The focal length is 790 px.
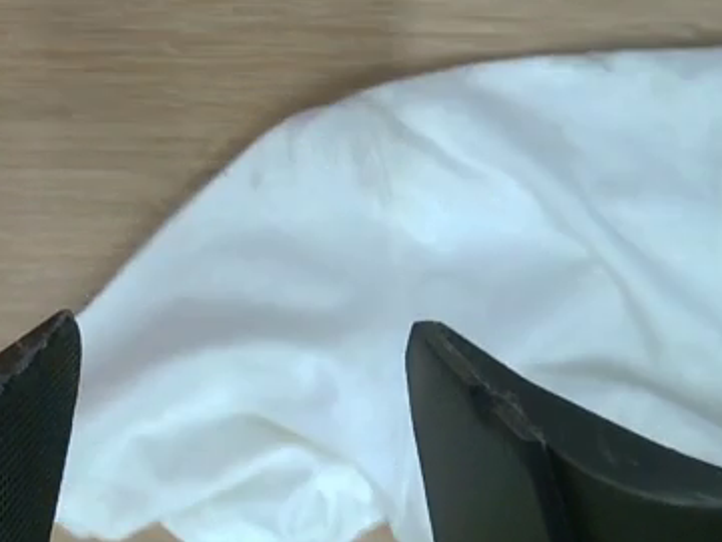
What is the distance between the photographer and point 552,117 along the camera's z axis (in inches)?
10.90

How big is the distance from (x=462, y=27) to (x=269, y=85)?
0.227ft

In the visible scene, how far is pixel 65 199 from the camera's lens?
0.278 meters

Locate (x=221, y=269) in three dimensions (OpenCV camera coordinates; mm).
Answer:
(-50, 0, 278)

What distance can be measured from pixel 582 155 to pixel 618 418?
0.098m

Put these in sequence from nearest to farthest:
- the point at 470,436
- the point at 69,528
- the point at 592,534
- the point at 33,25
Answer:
the point at 592,534, the point at 470,436, the point at 33,25, the point at 69,528

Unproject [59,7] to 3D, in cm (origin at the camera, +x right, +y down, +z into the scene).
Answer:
(-10.5, -9.2, 26.0)

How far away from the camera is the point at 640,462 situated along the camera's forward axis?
8.3cm

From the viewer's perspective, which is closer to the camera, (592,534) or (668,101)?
(592,534)

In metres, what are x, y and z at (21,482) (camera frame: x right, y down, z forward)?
(-0.047, 0.030, 0.106)

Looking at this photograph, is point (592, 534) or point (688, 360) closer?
point (592, 534)

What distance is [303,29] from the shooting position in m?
0.269

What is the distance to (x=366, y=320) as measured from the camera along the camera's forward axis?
27.5cm

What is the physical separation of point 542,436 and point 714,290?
9.04 inches

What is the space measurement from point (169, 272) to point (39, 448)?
0.164 metres

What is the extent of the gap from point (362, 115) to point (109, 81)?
3.57 inches

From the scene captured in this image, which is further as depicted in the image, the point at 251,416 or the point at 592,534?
the point at 251,416

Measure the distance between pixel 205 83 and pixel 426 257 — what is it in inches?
3.91

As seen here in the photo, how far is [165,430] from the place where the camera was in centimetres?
28.5

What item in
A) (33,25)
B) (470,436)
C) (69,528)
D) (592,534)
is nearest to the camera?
(592,534)

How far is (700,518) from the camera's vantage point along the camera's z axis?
5.8 cm

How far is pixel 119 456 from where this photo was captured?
0.286 metres

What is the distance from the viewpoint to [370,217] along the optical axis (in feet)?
0.915
